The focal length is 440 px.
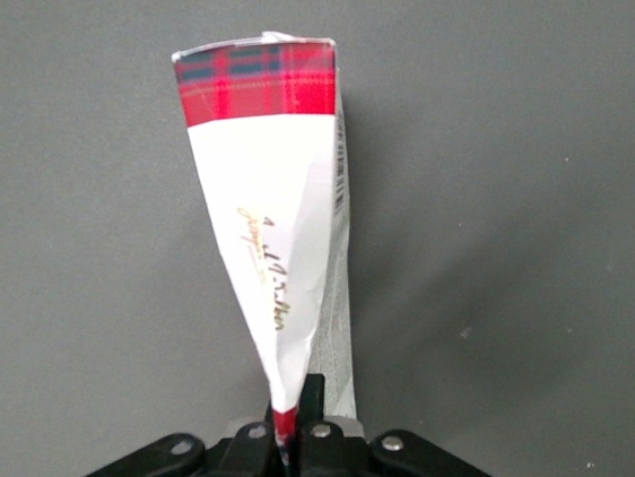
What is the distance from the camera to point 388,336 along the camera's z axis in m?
0.234

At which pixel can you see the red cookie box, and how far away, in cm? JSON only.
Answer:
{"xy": [272, 219], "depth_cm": 11.6}

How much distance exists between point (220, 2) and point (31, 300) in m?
0.177

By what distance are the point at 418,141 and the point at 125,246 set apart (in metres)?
0.156

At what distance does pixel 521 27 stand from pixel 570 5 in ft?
0.080

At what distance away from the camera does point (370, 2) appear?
0.206m

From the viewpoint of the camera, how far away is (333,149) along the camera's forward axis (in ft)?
0.378

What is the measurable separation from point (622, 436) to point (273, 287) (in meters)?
0.249

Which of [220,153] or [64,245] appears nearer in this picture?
[220,153]

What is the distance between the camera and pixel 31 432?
243 millimetres

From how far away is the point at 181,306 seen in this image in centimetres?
23.0

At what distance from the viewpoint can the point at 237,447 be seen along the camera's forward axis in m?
0.109

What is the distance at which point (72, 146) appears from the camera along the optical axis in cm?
21.7

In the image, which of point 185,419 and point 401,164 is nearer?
point 401,164

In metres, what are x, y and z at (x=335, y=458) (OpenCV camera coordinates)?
(0.004, 0.052, 0.101)

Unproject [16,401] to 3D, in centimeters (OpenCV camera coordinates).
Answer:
(-16.5, 8.9, 23.9)

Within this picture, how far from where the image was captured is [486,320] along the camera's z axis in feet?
0.763

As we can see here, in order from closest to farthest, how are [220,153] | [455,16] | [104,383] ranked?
1. [220,153]
2. [455,16]
3. [104,383]
